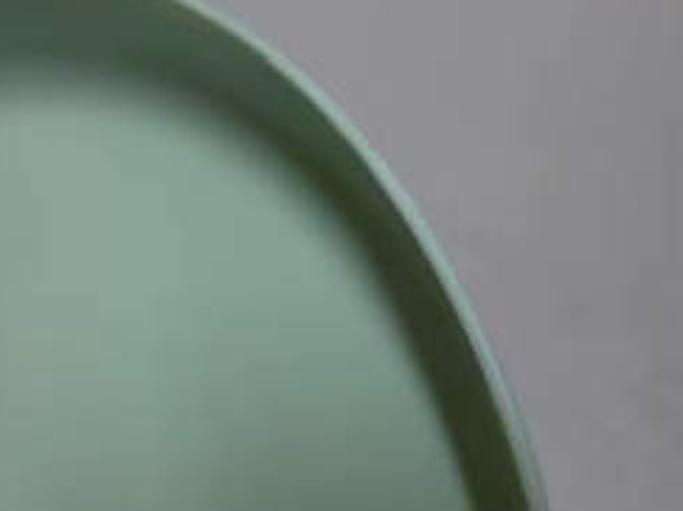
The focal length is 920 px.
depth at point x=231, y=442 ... 11.4 cm.
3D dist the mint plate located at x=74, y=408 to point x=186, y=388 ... 1.8 cm.
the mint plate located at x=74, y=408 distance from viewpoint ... 12.6 cm.
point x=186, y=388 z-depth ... 11.7 cm.
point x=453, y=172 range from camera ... 48.5 cm.
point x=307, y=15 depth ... 50.5 cm.
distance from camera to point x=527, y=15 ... 44.5 cm.
